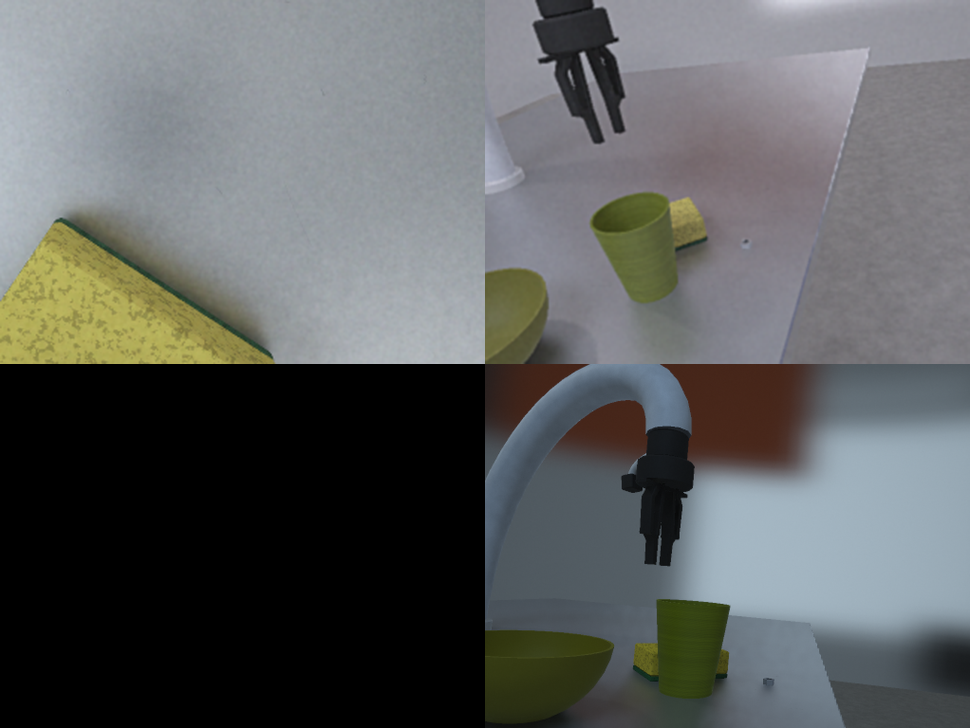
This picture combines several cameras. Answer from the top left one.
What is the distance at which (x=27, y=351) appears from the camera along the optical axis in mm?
232

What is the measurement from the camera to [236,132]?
0.856 ft

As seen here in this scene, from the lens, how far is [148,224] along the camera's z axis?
264 mm

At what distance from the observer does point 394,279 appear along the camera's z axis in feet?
0.926

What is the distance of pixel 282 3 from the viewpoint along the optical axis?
253 millimetres

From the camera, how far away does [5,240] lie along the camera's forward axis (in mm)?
258

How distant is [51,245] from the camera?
0.741 ft

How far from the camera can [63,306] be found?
0.230m

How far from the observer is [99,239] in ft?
0.862
